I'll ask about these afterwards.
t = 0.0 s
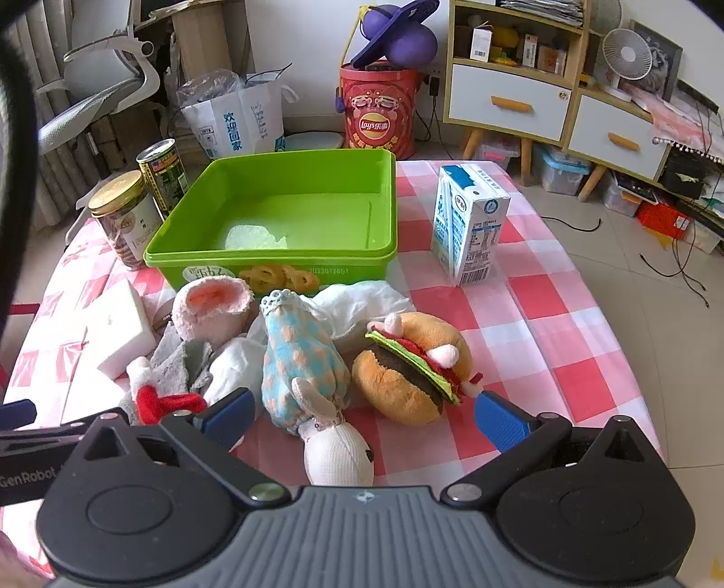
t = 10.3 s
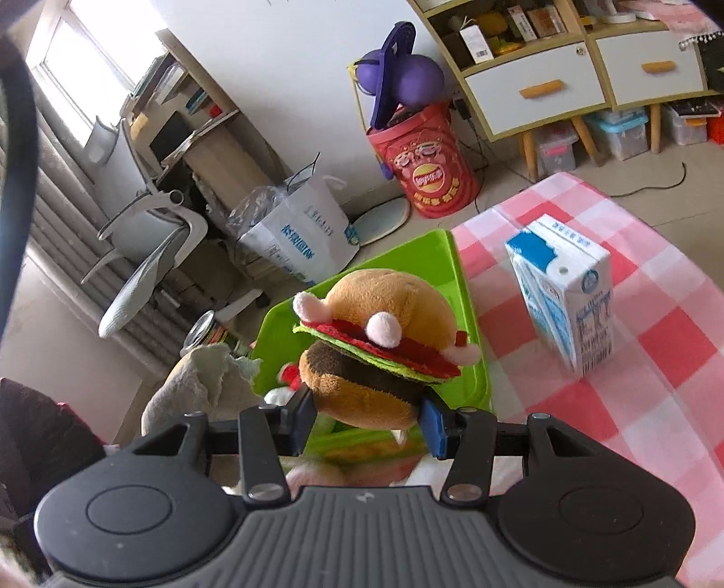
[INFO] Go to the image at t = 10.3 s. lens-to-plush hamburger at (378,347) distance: 10.8 cm.
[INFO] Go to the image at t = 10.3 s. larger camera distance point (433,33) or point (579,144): Point (579,144).
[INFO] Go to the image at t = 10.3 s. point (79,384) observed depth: 119.0 cm.
